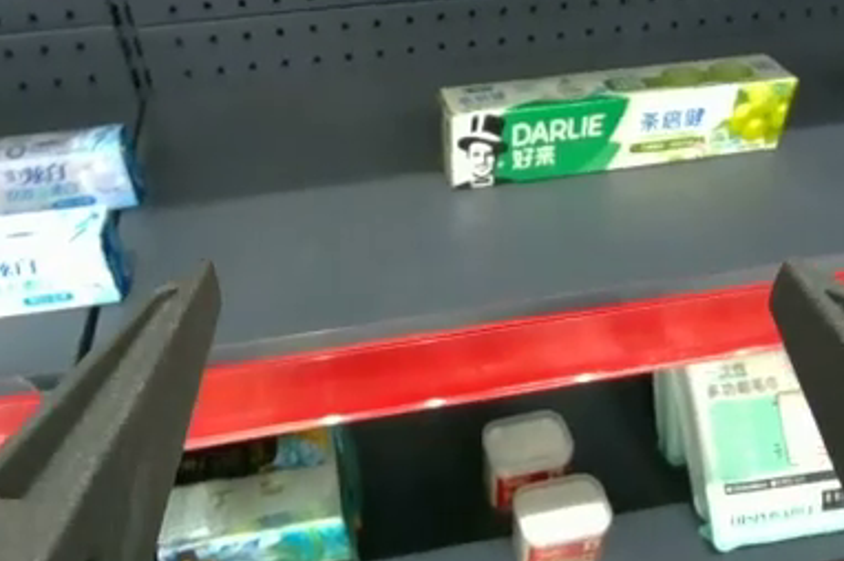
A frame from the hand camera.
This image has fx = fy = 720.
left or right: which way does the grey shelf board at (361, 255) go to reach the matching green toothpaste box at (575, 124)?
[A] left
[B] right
[B]
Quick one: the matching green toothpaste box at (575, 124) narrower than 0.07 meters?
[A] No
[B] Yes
[B]
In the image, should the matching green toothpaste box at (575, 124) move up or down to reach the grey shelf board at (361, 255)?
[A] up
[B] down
[B]
